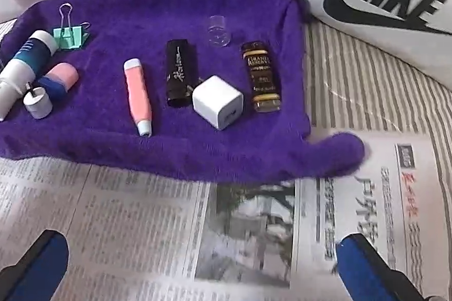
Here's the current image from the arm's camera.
The breadth of the white charger cube is about 4.0 centimetres.
A string stretched from the fluffy purple towel at pixel <178, 147> to the pink pen at pixel <138, 96> would measure 7.9 centimetres.
In camera coordinates, the white charger cube has a depth of 22.9 centimetres.
